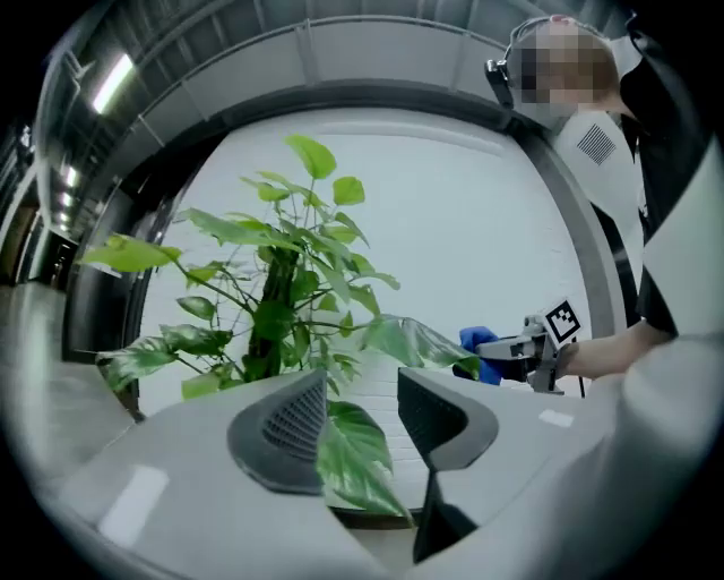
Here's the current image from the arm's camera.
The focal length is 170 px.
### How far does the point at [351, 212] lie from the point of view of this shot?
91.4 cm.

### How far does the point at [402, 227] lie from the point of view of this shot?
88.2 cm.

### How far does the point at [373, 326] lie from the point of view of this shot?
34.3 cm.

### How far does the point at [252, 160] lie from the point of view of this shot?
112.5 cm.

